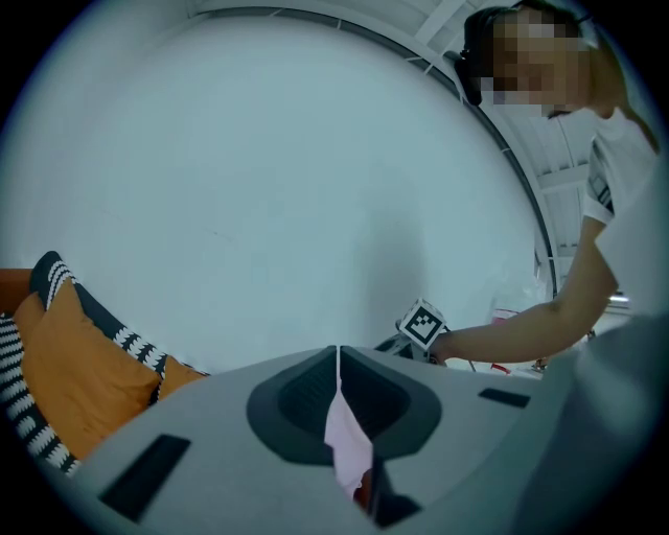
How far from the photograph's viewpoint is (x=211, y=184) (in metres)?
0.33

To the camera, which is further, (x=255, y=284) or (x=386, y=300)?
(x=386, y=300)

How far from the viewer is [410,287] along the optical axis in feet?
1.58

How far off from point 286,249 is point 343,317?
0.24 m

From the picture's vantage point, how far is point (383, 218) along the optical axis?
1.490 feet

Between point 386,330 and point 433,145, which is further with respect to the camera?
point 433,145

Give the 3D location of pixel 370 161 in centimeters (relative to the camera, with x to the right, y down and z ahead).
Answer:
(11.4, -34.3, 44.6)

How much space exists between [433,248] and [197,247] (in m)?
0.72

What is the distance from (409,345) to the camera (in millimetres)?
264

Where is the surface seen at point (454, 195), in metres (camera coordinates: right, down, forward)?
(0.508, -0.308, 0.547)

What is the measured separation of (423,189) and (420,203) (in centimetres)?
6.4

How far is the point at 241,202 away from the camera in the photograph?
0.35 meters

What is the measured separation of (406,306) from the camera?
0.48m

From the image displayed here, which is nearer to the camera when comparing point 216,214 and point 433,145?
point 216,214

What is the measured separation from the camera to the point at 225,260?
0.35 meters

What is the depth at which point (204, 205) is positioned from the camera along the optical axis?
0.33m

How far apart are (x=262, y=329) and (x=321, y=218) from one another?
329 mm

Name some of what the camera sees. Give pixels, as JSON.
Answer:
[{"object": "cloth", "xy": [347, 444]}]
